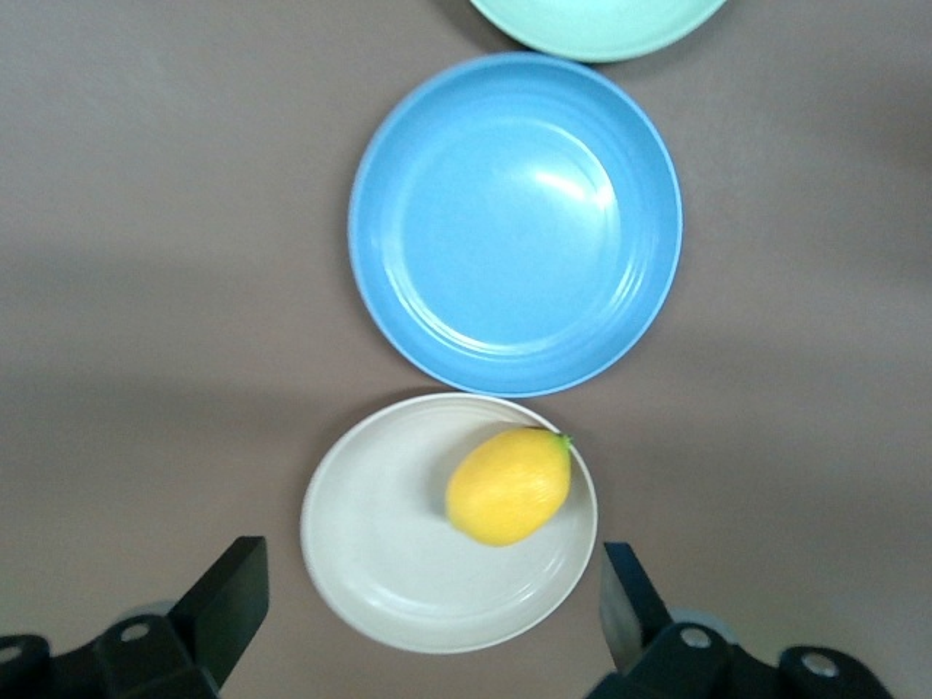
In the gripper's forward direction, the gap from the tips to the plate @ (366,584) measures 21.6 cm.
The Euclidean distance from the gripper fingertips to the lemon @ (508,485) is 17.1 cm.
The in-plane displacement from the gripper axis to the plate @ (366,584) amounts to 6.2 cm to the left and 11.6 cm down.
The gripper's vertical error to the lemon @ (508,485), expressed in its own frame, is 2.9 cm down.
